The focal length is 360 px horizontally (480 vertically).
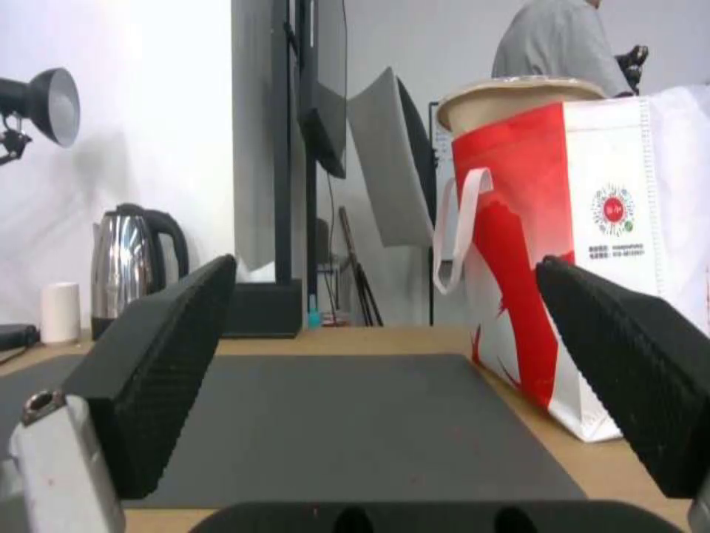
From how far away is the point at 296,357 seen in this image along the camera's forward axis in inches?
27.75

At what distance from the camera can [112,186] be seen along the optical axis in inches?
36.51

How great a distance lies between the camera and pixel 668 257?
39.4cm

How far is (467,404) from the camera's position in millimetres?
496

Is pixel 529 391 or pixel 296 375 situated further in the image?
pixel 296 375

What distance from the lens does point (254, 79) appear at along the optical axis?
3.443ft

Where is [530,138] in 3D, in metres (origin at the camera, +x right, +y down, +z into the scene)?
(0.202, -0.114, 0.419)

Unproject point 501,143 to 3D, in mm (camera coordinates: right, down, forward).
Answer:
(177, -114, 441)

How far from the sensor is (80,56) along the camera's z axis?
0.90m

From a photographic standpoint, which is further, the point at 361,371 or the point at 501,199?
the point at 361,371

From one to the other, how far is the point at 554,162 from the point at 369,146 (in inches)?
64.60

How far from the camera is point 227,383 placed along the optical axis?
56.8cm

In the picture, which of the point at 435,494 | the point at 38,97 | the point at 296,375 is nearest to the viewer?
the point at 435,494

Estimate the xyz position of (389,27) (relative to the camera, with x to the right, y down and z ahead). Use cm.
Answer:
(24.9, -144.1, 286.7)

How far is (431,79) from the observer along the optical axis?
2854mm

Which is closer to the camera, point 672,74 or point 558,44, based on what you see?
point 558,44

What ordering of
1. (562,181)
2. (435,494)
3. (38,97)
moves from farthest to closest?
(38,97) → (562,181) → (435,494)

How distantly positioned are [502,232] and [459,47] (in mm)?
2746

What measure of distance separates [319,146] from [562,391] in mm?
841

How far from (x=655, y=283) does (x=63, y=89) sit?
3.448ft

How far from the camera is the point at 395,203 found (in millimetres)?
2055

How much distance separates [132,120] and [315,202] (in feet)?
2.49

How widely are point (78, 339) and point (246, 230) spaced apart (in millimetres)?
427
